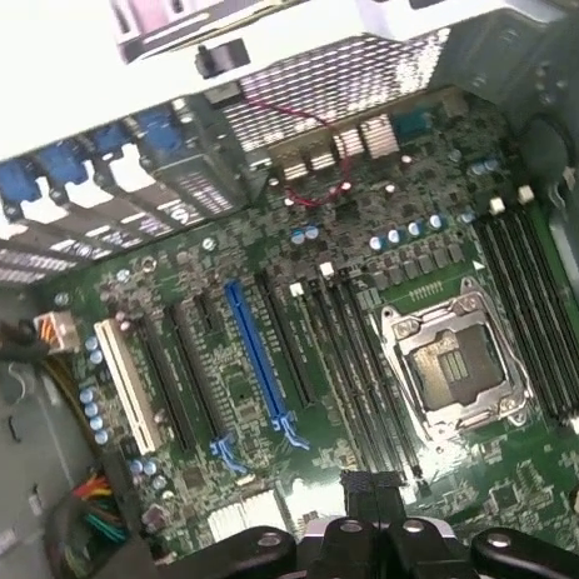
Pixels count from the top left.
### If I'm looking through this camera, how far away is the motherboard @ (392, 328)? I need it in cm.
31.8cm

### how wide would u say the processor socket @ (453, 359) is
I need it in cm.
7.3cm

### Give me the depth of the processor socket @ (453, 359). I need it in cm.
31.9cm

